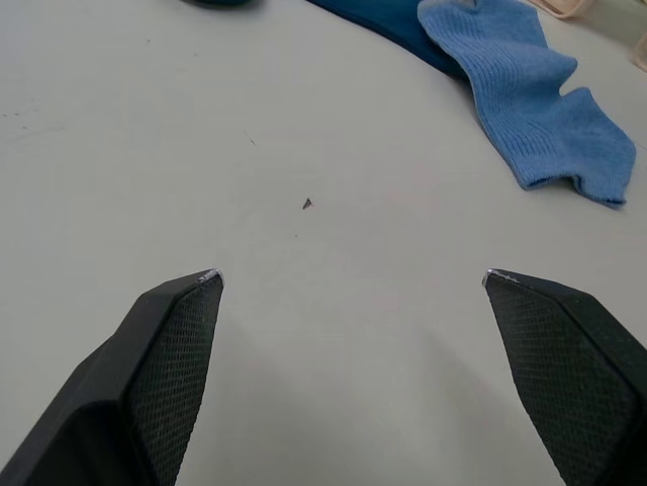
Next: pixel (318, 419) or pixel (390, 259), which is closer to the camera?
pixel (318, 419)
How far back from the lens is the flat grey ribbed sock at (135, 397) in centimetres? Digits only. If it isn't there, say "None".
None
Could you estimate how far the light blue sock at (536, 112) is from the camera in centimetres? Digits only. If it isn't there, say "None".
24.5
